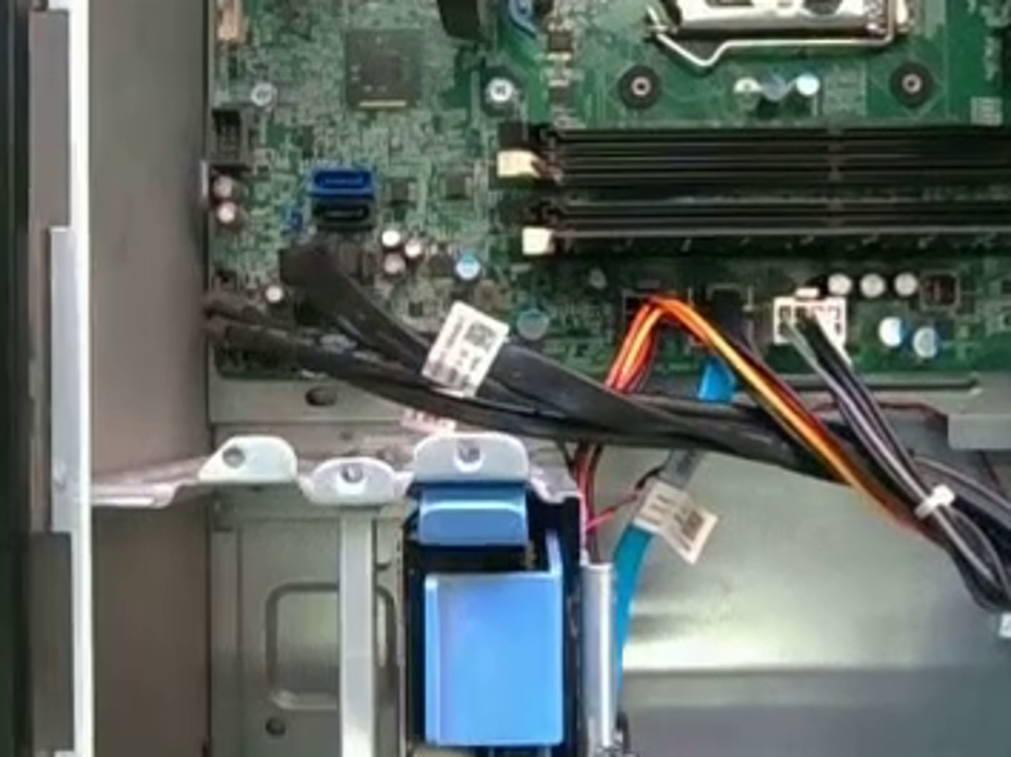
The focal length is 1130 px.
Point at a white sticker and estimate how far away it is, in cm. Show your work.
Location: (672, 515)
Edge pixels: (644, 498), (706, 539)
Size in the image = √((706 − 644)² + (539 − 498)²) = 74 px
True size ≈ 1.8 cm
Distance from the camera = focal length × true size / size in the image = 1130 × 1.8 / 74 = 27.5 cm
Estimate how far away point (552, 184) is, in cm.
30.5
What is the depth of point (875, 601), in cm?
33.0
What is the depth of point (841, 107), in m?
0.314
